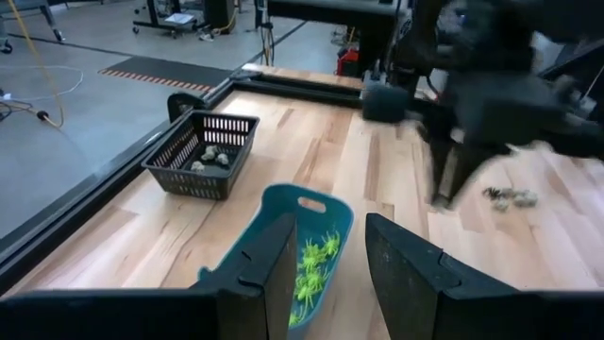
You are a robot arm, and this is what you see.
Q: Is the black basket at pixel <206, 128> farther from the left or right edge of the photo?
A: right
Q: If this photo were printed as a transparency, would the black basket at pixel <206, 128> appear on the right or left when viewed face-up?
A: left
